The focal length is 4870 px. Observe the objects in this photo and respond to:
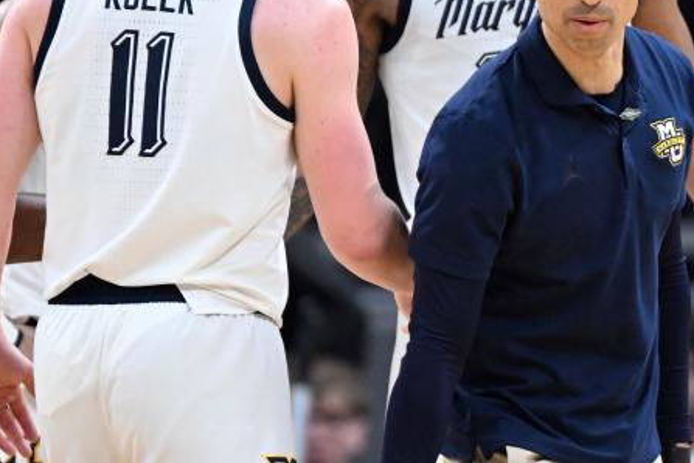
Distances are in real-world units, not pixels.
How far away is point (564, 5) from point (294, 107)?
0.59 m

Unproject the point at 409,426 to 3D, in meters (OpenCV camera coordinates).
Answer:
(0.12, 0.36, 9.10)

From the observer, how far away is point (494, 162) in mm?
9189

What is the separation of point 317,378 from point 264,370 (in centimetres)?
898

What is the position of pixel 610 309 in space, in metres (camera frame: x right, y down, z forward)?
(0.51, 0.15, 9.42)

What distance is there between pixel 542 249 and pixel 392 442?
1.61 ft

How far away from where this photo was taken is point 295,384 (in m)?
18.6

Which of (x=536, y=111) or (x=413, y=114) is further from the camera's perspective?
(x=413, y=114)

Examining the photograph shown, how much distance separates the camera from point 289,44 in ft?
31.0

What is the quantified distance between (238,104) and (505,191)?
61cm

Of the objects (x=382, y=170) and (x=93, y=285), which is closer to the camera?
(x=93, y=285)

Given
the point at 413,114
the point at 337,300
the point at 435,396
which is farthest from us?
the point at 337,300

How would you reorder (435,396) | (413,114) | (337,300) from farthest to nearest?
(337,300)
(413,114)
(435,396)

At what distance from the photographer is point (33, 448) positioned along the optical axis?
10.9m

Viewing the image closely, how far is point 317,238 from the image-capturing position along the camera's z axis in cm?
2049

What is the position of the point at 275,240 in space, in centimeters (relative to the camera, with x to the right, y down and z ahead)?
(-14, 2, 971)

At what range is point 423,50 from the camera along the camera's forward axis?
11.3m

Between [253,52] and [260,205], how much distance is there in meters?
0.32

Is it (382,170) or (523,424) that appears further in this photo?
(382,170)

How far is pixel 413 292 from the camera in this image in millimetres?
9456

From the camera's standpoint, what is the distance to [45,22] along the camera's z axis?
9.64 meters

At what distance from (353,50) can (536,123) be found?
0.43 metres

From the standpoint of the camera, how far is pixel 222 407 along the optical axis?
9377mm
